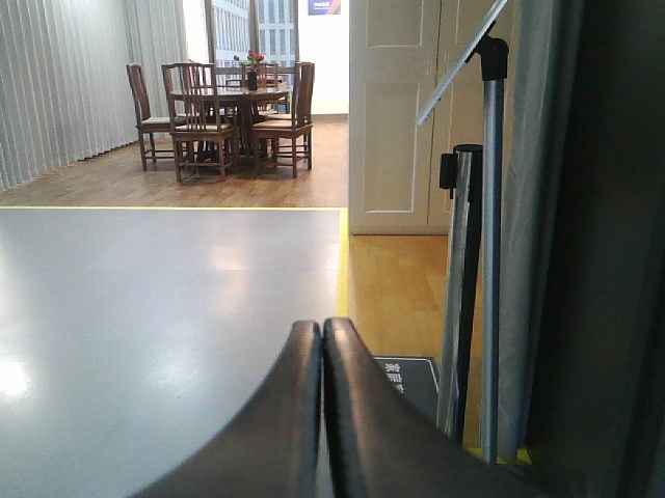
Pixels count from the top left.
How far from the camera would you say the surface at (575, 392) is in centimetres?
108 cm
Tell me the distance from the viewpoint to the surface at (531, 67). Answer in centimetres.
110 cm
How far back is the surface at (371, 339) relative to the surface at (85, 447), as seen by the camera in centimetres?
69 cm
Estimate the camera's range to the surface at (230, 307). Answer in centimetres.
233 cm
